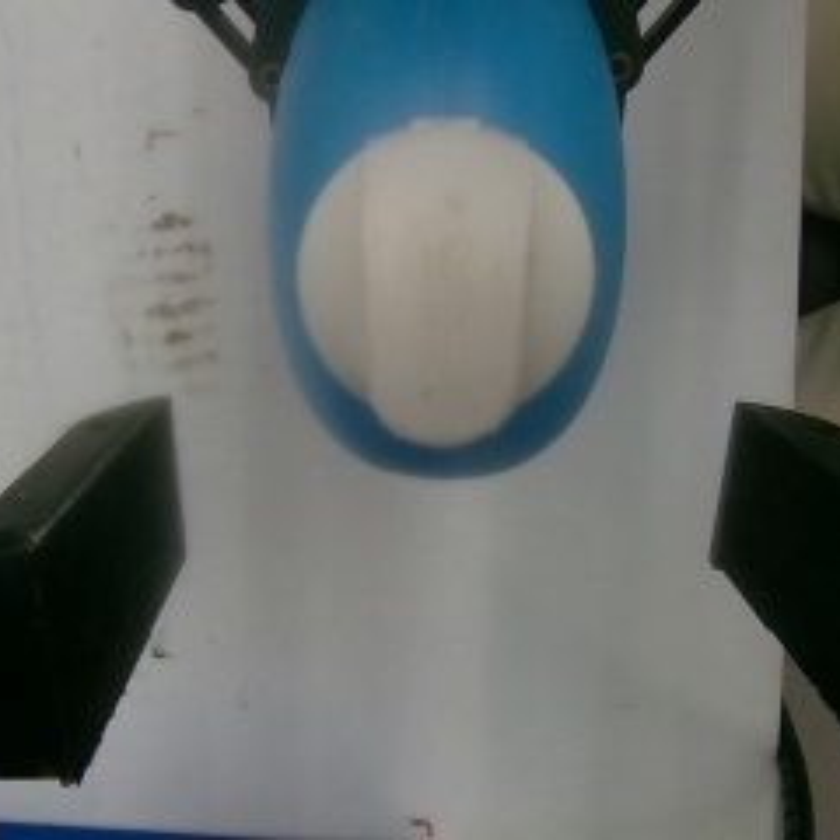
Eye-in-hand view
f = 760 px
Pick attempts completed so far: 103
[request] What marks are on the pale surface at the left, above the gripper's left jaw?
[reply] There is a column of short, brownish smudges.
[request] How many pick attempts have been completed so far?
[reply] 103 pick attempts have been completed so far.
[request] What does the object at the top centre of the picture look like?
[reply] A bottle with a cap
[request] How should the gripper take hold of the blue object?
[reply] Squeeze it gently by its sides
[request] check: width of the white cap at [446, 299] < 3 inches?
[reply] Yes
